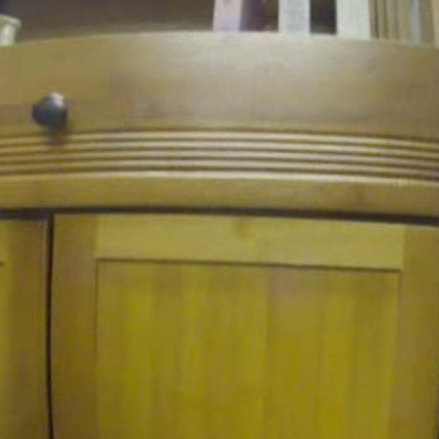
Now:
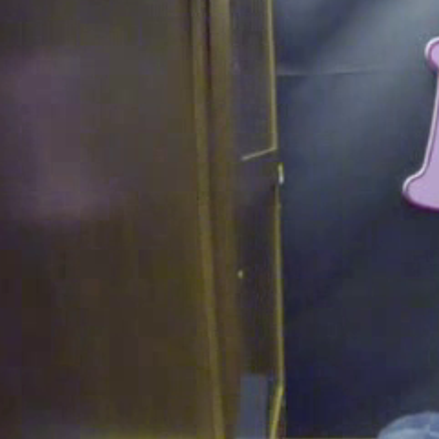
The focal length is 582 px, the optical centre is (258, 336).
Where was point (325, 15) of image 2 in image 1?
hidden
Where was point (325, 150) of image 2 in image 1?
hidden
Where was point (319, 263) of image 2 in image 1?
hidden
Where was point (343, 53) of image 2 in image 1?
hidden
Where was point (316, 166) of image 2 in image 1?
hidden
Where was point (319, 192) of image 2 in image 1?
hidden
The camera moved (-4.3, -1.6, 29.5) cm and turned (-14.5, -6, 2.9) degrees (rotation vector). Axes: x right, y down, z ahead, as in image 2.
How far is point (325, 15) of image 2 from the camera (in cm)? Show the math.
In image 1: hidden, so can't triangulate
Depth by eye ≈ 18.2 cm
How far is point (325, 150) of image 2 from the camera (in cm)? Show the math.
In image 1: hidden, so can't triangulate
Depth by eye ≈ 20.2 cm
